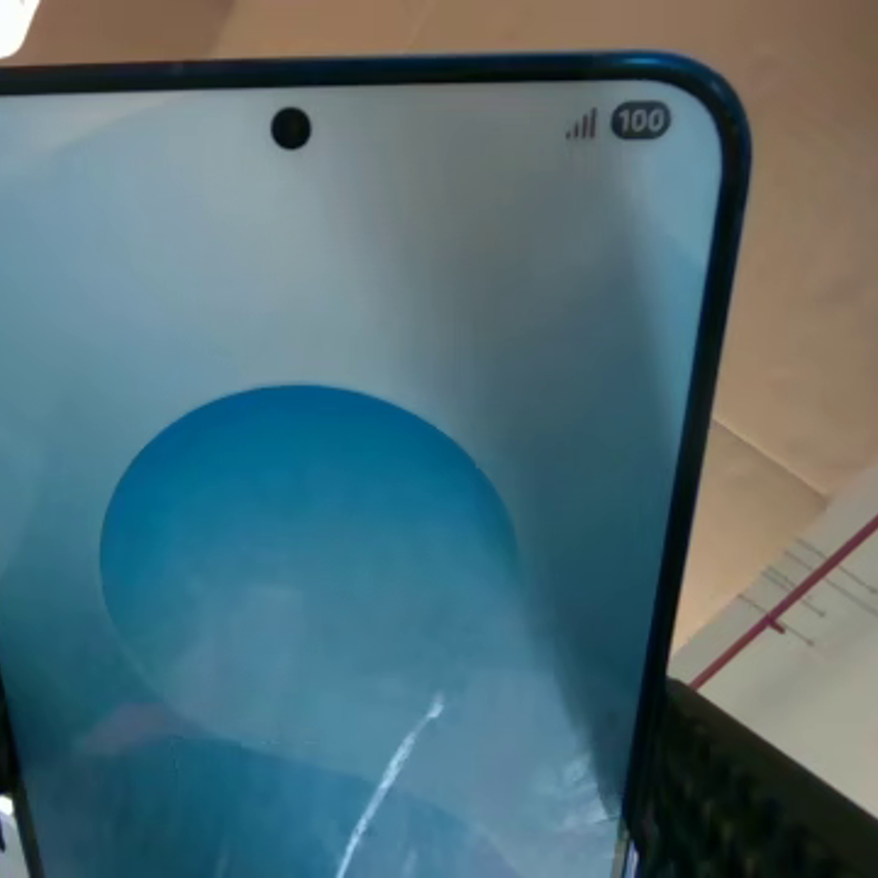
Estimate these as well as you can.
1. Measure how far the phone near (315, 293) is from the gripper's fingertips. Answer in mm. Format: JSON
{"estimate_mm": 52}
